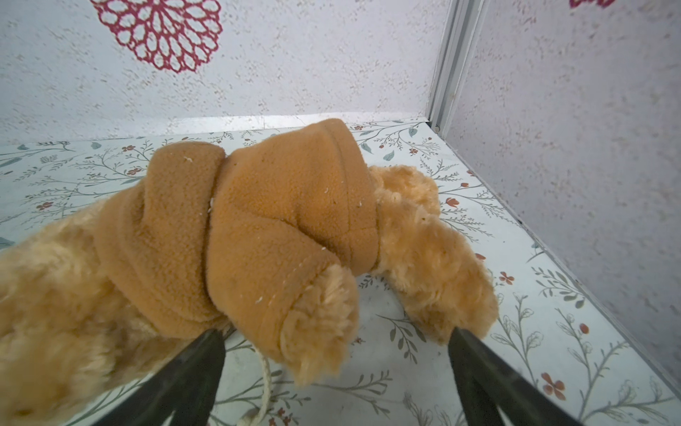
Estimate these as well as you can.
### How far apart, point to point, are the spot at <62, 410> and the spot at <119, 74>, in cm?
46.4 cm.

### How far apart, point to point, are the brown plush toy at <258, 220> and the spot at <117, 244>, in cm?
6.4 cm.

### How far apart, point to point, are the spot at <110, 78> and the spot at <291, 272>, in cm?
49.7 cm.

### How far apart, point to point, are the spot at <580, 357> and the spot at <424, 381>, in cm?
11.5 cm.

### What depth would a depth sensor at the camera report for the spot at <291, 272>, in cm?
9.6 cm.

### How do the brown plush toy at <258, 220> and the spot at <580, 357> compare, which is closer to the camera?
The brown plush toy at <258, 220>.

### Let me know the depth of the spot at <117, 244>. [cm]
10.9 cm.

